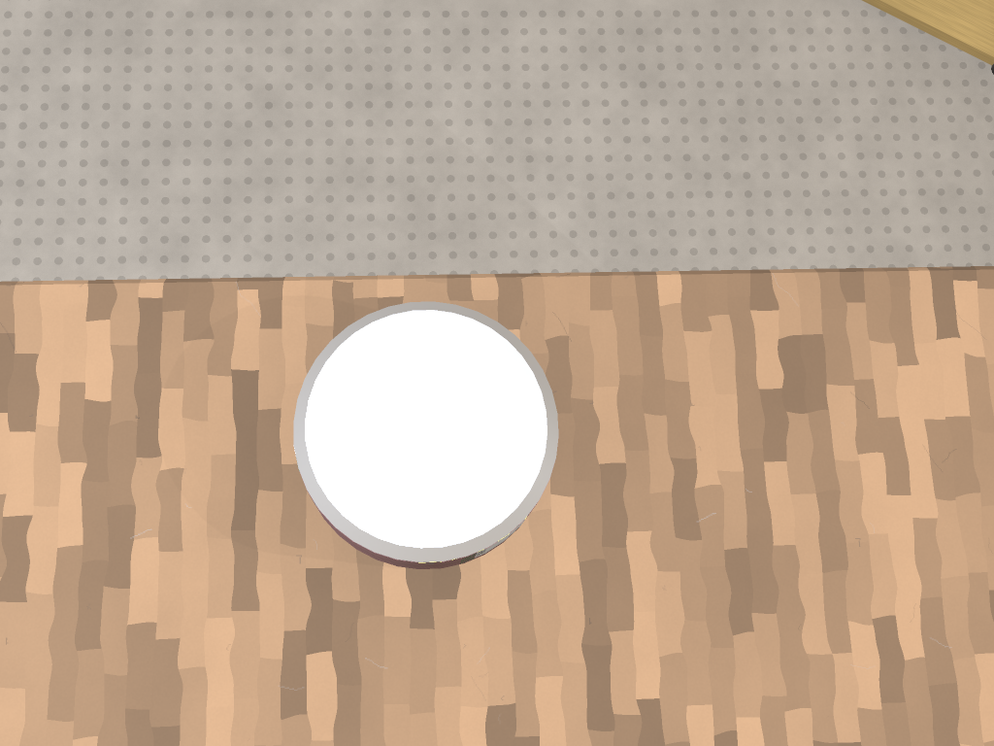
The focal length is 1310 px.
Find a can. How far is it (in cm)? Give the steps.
Pixel: (425, 434)
Edges: (355, 321), (497, 545)
Size in pixels = √((497 - 355)² + (545 - 321)²) = 265 px
Actual size ≈ 8.5 cm
Distance = focal length · actual size / size in pixels = 1310 · 8.5 / 265 = 42.0 cm
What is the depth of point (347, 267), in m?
1.318
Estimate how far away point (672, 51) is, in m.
1.396
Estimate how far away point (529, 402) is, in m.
0.419
